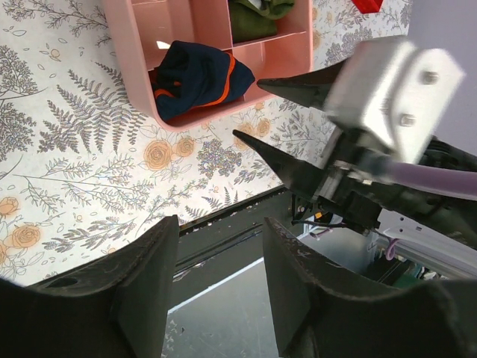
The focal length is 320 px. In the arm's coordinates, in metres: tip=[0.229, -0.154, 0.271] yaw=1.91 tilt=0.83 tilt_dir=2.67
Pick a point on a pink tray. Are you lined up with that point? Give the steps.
Pink tray: at (148, 22)
Going straight down, the gripper lands at: (69, 136)
Error right in the picture ≈ 0.099 m
Error up in the picture ≈ 0.117 m
Picture right, in the arm's axes = (cos(yaw), sin(yaw)) = (cos(1.91), sin(1.91)) = (-0.333, 0.943)
Picture up, in the arm's axes = (-sin(yaw), cos(yaw)) = (-0.943, -0.333)
Move = error right · picture right + error up · picture up = 0.099 · (-0.333, 0.943) + 0.117 · (-0.943, -0.333) = (-0.143, 0.054) m
Target = tip + move = (0.229, -0.154) + (-0.143, 0.054) = (0.086, -0.100) m
Distance to move = √((-0.143)² + 0.054²) = 0.153 m
Lined up (within 0.02 m)? 0.153 ≥ 0.02, so no
